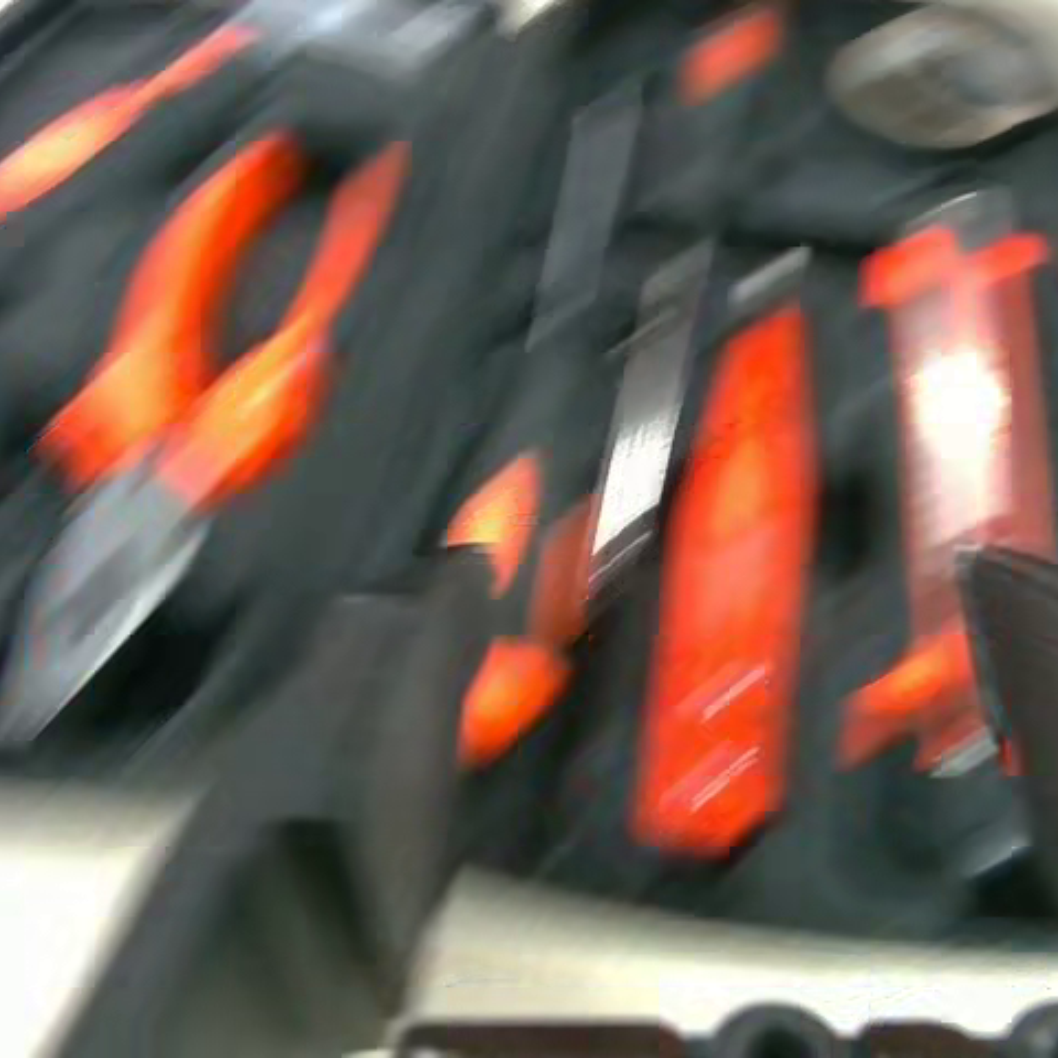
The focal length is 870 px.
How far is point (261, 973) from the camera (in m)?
0.067
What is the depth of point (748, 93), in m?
0.207
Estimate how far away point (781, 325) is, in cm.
18.1
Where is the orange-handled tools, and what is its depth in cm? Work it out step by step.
Position in the image: (726, 571)
Opposite edges: (663, 570), (805, 587)
Apparent size = sqrt((805 - 663)^2 + (587 - 570)^2) = 143 px
Real size: about 2.5 cm
Depth = focal length * real size / apparent size = 870 * 2.5 / 143 = 15.2 cm
